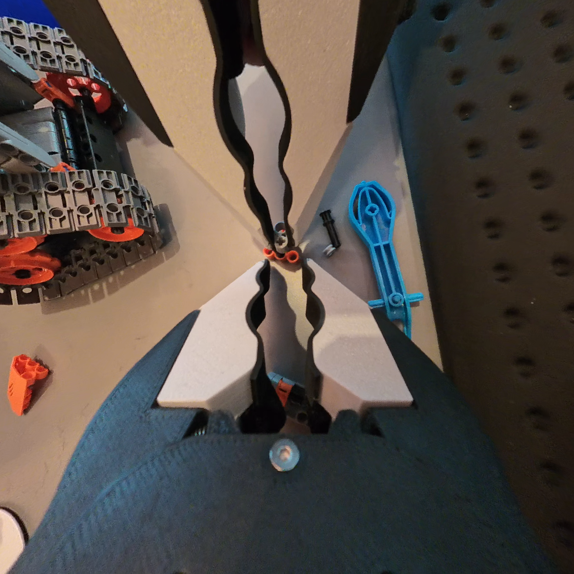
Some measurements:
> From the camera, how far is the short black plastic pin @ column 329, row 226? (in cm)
Roughly 14.9 cm from the viewpoint.
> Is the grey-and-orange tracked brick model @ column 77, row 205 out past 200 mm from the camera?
No
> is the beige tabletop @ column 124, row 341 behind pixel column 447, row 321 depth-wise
Yes
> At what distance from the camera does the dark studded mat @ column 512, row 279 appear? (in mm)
About 113 mm from the camera.
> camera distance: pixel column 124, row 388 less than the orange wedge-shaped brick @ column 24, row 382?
Yes
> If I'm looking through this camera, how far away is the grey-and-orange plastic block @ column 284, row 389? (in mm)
Looks like 134 mm.
